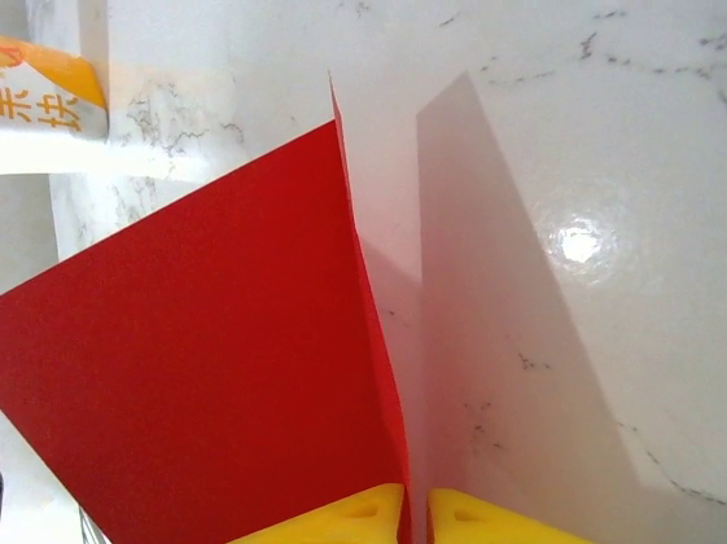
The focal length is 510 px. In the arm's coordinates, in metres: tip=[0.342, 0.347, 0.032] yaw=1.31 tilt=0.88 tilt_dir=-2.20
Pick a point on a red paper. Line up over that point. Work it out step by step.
Red paper: pixel (197, 372)
Going straight down, the gripper lands at: (480, 482)
Error right in the image ≈ -0.057 m
Error up in the image ≈ 0.018 m
Image right, in the arm's axes = (cos(yaw), sin(yaw)) = (cos(1.31), sin(1.31)) = (0.258, 0.966)
Image up, in the arm's axes = (-sin(yaw), cos(yaw)) = (-0.966, 0.258)
Move = error right × image right + error up × image up = -0.057 × (0.258, 0.966) + 0.018 × (-0.966, 0.258) = (-0.032, -0.050) m
New position = tip + move = (0.342, 0.347) + (-0.032, -0.050) = (0.310, 0.297) m
Length of the move = √((-0.032)² + (-0.050)²) = 0.059 m
Lined up before moving (within 0.02 m)? 0.059 ≥ 0.02, so no
